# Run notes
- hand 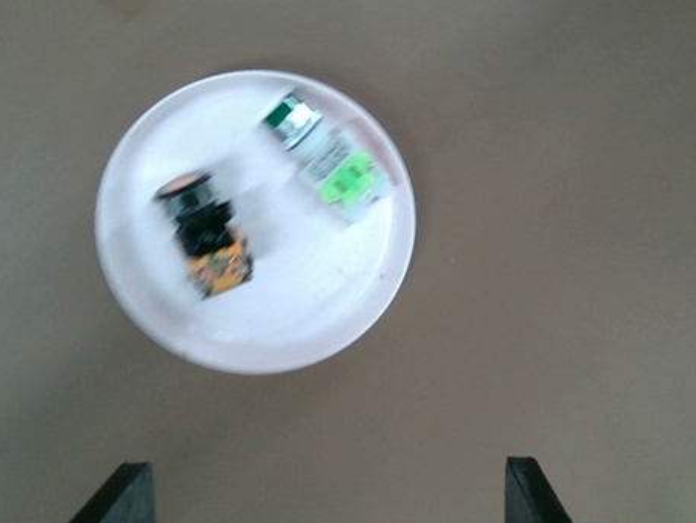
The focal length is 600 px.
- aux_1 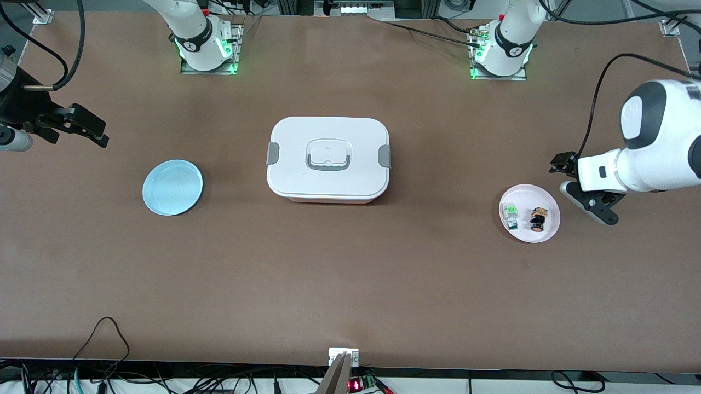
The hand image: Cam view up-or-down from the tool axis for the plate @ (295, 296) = Up
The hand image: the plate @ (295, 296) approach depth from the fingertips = 22 centimeters
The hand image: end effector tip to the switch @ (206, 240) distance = 20 centimeters
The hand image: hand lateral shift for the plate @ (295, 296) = Left: 4 centimeters
